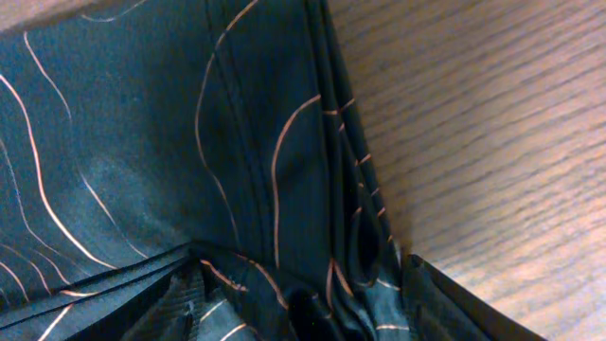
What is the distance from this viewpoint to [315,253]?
90 mm

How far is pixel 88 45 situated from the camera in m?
0.079

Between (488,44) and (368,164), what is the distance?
0.137 feet

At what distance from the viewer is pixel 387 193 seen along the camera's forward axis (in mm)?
89

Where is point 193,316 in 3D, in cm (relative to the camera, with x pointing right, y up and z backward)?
(-3.1, -4.2, -8.7)

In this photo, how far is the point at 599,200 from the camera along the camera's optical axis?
0.285ft

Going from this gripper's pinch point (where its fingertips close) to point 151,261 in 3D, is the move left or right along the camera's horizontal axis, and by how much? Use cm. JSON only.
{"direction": "left", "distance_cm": 4.6}

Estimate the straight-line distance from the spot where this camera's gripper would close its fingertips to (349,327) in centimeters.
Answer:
2.1

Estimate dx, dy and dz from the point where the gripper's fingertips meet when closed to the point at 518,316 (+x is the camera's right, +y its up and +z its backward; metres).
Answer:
(0.071, -0.013, -0.004)

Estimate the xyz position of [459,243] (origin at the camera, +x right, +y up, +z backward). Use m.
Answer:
(0.048, -0.023, -0.092)

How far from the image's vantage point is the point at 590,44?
0.075 metres

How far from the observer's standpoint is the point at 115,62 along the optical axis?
0.080 m

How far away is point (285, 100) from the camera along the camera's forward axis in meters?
0.081

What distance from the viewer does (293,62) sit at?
78 mm

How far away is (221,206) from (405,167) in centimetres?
5.4

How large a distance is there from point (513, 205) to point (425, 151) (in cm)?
3.1

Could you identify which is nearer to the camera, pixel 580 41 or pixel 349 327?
pixel 580 41

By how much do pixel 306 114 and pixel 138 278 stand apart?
2.90 inches

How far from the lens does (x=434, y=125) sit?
0.271 ft

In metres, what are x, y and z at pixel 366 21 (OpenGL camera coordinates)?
(0.016, 0.037, -0.076)

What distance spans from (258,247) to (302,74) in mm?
51

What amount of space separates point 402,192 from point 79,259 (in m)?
0.101
